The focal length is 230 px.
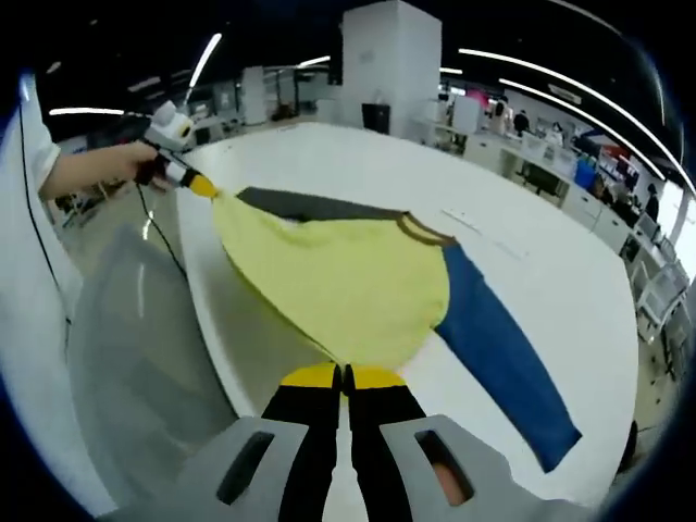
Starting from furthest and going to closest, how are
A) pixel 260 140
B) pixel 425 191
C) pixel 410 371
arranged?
pixel 260 140
pixel 425 191
pixel 410 371

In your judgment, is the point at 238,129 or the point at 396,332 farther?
the point at 238,129

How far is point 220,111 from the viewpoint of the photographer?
422.0 cm

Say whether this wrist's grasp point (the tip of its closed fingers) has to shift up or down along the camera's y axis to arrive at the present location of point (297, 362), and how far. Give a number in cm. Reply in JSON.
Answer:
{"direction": "down", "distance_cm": 6.7}

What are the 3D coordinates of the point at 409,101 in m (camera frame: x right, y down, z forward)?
(0.855, -2.089, 2.402)

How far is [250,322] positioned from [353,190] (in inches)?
17.78

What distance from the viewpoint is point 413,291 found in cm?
33.6

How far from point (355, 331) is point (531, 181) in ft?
10.91

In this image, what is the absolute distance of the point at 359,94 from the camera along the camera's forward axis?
104.36 inches

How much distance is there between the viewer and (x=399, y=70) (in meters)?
2.06

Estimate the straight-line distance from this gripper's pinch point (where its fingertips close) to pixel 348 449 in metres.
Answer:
0.15

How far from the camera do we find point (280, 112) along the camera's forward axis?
5.03m

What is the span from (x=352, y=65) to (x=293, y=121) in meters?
3.20

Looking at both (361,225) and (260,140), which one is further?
(260,140)

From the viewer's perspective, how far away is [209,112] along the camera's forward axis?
160.50 inches

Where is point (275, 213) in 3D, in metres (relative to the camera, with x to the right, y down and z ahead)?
(-0.160, -0.112, 0.518)

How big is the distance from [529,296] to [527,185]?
3098 mm

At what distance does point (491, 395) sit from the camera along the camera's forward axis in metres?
0.21

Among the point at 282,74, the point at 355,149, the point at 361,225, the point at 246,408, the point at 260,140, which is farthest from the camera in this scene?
the point at 282,74

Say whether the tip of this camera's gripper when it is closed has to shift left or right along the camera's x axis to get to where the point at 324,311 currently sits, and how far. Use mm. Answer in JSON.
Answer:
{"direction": "left", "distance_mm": 38}

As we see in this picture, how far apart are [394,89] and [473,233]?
274.9 centimetres

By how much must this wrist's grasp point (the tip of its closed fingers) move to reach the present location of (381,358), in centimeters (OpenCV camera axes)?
(3.4, 6.2, 13.3)

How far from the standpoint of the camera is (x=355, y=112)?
202.5 cm

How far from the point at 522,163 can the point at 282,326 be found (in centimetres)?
354.5

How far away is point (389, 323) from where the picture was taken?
0.30 meters

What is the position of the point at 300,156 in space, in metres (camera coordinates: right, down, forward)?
(-0.183, -0.448, 0.897)

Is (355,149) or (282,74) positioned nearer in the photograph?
(355,149)
